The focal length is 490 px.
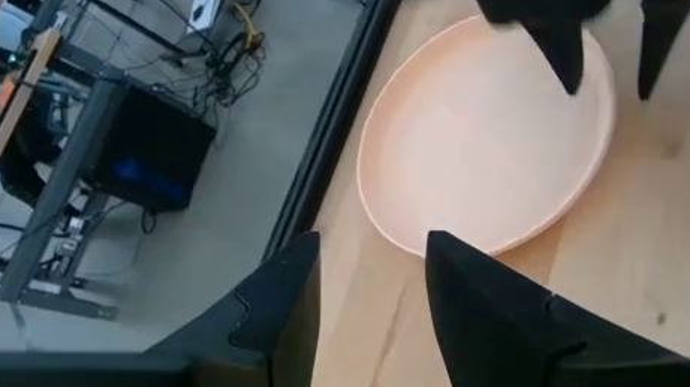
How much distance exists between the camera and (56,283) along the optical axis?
2669 mm

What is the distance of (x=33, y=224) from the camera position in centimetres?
222.5

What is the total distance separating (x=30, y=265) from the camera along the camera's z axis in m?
2.323

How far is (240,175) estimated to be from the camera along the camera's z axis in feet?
7.318

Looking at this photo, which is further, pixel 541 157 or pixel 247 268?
pixel 247 268

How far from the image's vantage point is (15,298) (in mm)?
2262

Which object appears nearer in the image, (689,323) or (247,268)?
(689,323)

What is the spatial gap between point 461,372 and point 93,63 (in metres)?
2.684

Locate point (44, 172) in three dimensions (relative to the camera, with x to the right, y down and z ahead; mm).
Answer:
(-1493, -104, 2342)

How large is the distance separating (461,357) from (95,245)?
135.36 inches

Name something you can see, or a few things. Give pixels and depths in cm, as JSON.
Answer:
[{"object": "cream plate", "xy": [482, 141], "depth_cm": 33.9}]

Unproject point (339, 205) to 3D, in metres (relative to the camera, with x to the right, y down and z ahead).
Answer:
(-0.005, 0.010, 0.414)

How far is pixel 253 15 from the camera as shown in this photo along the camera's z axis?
2756mm

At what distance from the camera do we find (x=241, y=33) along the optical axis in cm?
268.6

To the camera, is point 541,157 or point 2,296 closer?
point 541,157

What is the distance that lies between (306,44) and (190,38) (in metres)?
1.071

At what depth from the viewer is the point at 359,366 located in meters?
0.341

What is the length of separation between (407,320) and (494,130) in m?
0.142
